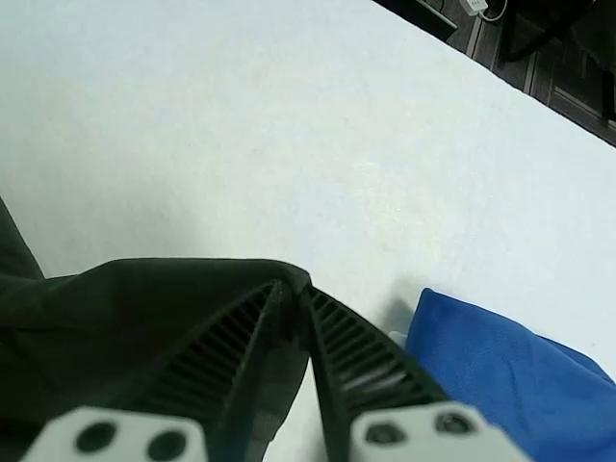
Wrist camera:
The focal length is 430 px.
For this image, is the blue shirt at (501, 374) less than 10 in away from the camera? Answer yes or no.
yes
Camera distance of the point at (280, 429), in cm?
around 20.4 cm
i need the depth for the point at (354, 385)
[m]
around 0.089 m
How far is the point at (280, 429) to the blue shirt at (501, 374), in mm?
around 106 mm
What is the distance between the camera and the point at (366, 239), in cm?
around 25.2 cm
